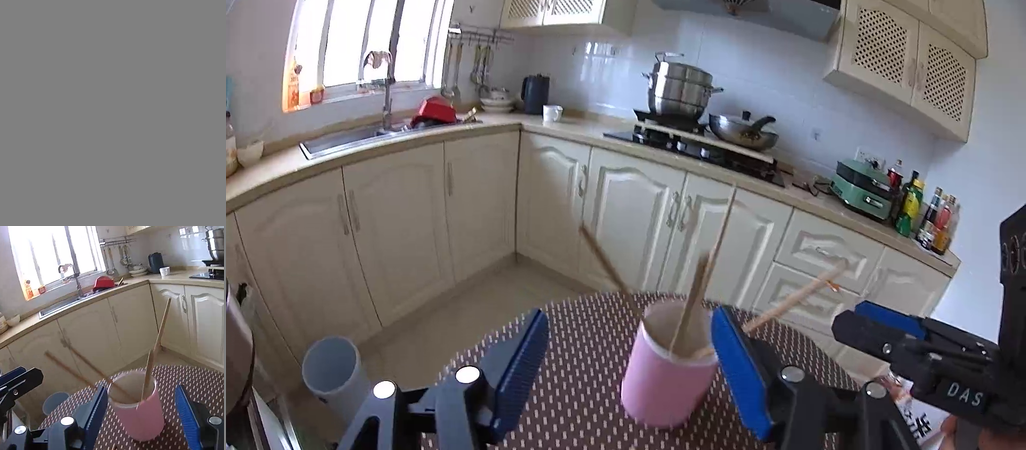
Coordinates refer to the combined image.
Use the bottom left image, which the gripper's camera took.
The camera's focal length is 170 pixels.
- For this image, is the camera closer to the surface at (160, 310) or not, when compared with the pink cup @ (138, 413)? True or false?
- false
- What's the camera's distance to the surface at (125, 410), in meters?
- About 0.223 m from the camera.
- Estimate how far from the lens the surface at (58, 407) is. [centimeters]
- It's about 41.1 cm away.
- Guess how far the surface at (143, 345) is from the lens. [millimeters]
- It's roughly 1582 mm from the lens.
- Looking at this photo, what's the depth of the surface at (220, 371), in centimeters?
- Approximately 107.4 cm.
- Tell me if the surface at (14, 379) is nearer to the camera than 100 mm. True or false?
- false
